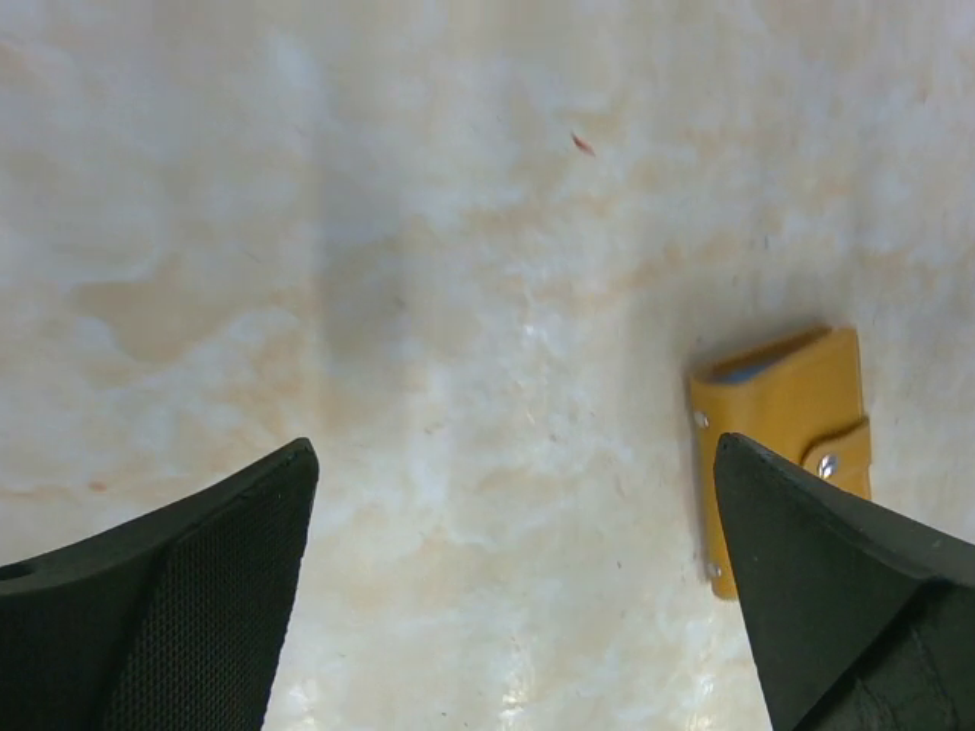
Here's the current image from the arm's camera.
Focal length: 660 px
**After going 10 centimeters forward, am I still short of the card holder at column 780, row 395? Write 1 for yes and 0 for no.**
0

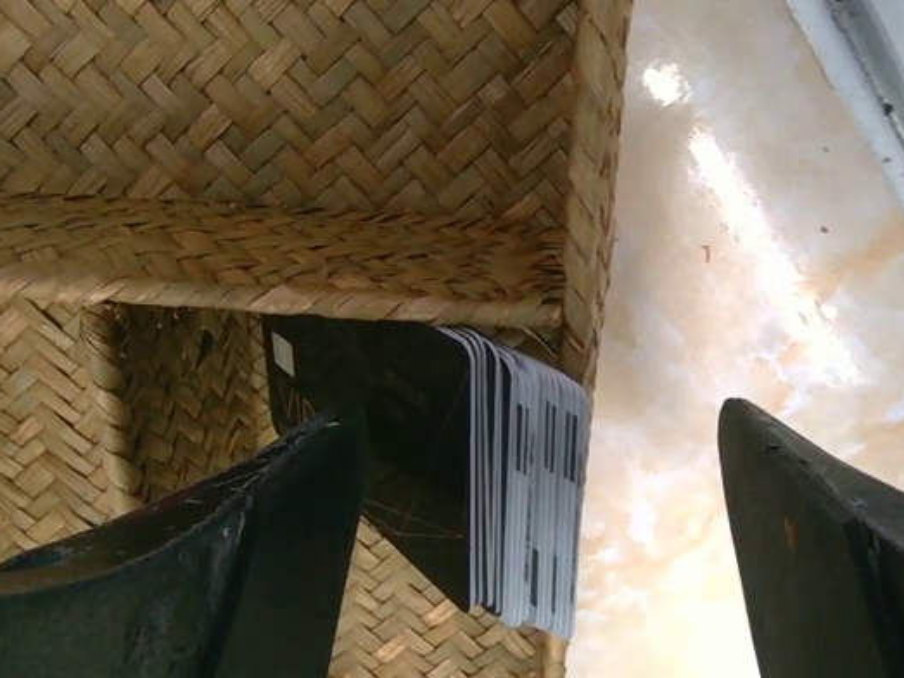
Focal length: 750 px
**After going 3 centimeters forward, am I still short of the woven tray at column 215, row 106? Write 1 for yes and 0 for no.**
1

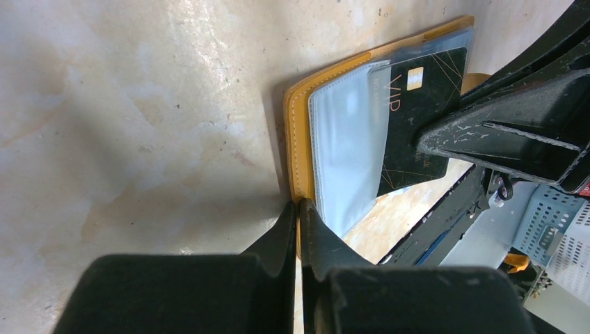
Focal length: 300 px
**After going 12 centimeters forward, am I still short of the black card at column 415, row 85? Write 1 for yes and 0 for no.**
0

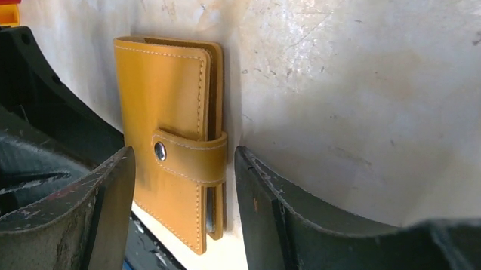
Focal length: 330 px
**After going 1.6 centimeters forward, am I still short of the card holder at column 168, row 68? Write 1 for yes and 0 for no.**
1

